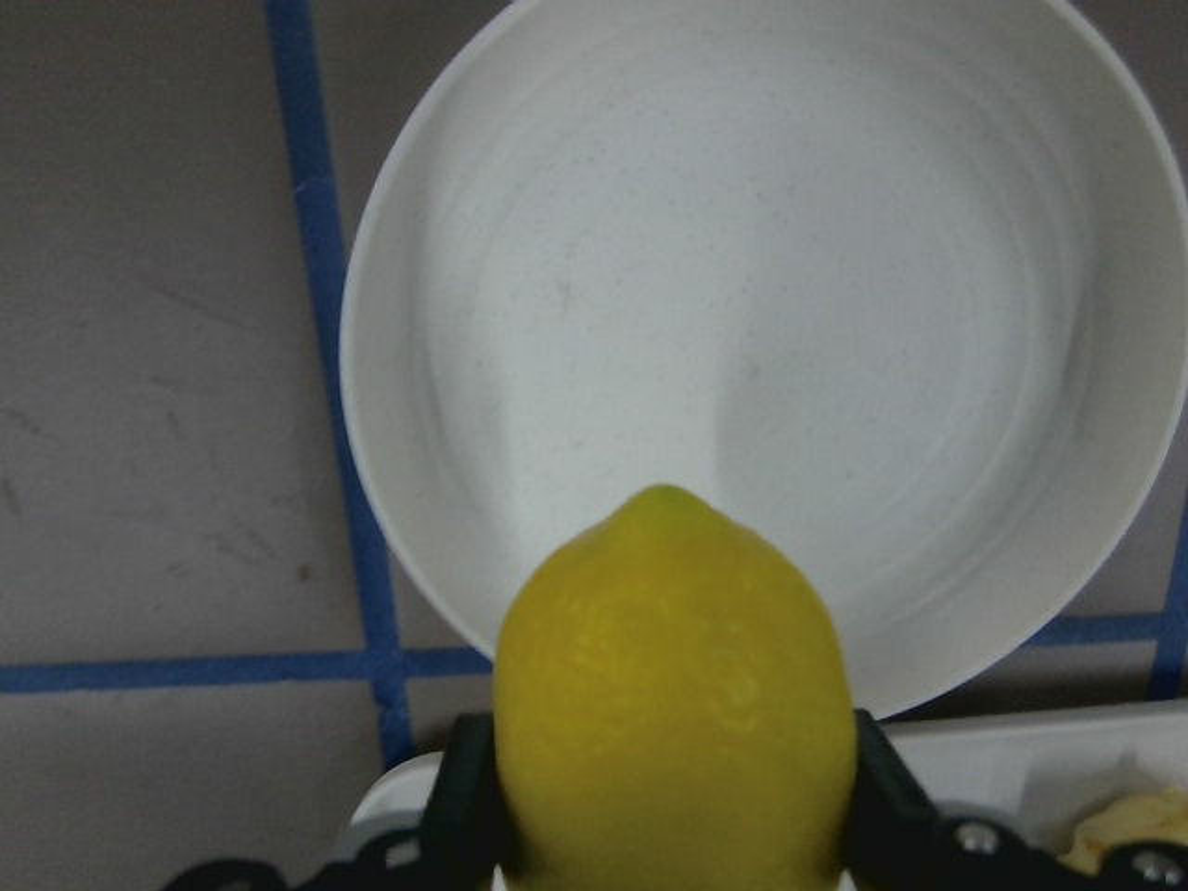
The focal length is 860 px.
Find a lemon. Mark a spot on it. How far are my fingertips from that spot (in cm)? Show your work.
Where the fingertips would meet: pixel (661, 756), depth: about 16.0 cm
Lemon: pixel (674, 719), depth: about 11.8 cm
Forward = object depth - fingertip depth = 11.8 - 16.0 = -4.2 cm
Right of the fingertips: about -0.1 cm
Down from the fingertips: about -2.0 cm
Straight-line distance = sqrt(forward^2 + right^2 + down^2) = sqrt((-4.2)^2 + (-0.1)^2 + (-2.0)^2) = 4.7 cm
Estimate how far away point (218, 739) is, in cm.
26.0
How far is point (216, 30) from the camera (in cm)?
19.4
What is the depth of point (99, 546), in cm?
23.6
